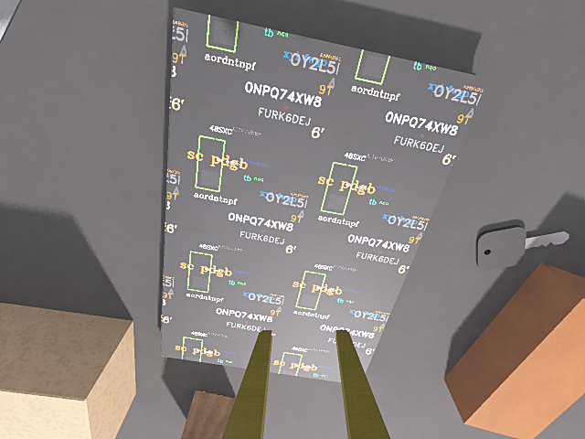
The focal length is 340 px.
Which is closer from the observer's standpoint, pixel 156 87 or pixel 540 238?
pixel 156 87

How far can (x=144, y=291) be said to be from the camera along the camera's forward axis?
231 millimetres

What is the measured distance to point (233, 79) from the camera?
0.160 meters

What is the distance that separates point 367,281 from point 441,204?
0.205 feet

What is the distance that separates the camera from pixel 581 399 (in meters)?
0.274

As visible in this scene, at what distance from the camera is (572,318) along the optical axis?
19.2 cm

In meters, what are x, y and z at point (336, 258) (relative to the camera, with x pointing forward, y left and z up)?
(0.203, -0.026, -0.023)

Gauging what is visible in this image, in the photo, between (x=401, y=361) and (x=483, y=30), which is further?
(x=401, y=361)

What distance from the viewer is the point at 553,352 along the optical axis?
204 millimetres

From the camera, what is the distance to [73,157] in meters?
0.191

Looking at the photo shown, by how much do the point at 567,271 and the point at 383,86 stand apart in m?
0.175

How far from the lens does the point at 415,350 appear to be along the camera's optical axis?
0.253 meters

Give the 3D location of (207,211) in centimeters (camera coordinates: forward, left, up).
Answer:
(19.0, 4.7, 0.4)

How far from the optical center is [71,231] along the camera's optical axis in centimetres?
21.2

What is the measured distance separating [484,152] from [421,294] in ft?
0.325

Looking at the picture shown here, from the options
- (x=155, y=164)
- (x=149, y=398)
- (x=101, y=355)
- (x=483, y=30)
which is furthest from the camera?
(x=149, y=398)

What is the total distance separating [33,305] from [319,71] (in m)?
0.243
